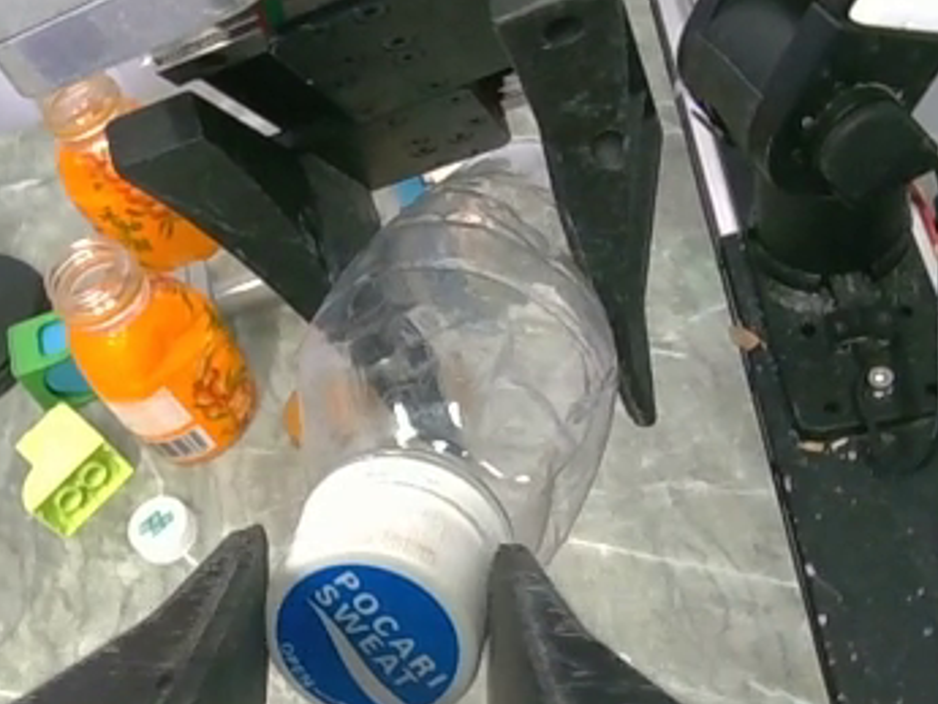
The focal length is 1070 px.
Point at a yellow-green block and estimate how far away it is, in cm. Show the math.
Location: (74, 477)
Edge pixels: (25, 433), (98, 506)
Size in the image = sqrt((98 - 25)^2 + (506 - 433)^2) = 103 px
True size ≈ 5.0 cm
Distance = focal length * true size / size in the image = 1070 * 5.0 / 103 = 51.9 cm
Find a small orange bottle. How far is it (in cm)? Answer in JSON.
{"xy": [148, 338], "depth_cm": 45.8}
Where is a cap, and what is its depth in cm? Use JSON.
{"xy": [384, 577], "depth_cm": 13.2}
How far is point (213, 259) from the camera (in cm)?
58.5
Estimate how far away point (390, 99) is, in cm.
22.3
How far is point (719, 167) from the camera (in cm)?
52.5
